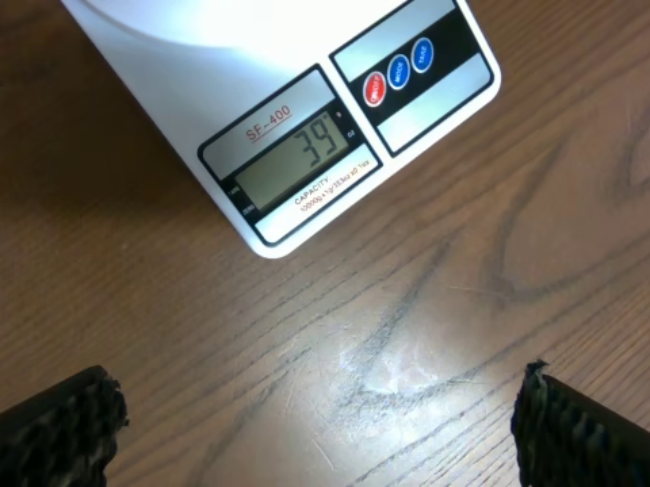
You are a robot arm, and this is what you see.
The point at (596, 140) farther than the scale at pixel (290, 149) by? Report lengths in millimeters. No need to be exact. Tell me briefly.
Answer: by 50 mm
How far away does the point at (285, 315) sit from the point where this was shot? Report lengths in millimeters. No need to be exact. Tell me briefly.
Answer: Its depth is about 221 mm.
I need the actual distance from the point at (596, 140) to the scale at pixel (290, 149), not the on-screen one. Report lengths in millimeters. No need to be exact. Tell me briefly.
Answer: ~177 mm
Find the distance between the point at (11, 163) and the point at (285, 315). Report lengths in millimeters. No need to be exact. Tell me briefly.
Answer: ~144 mm
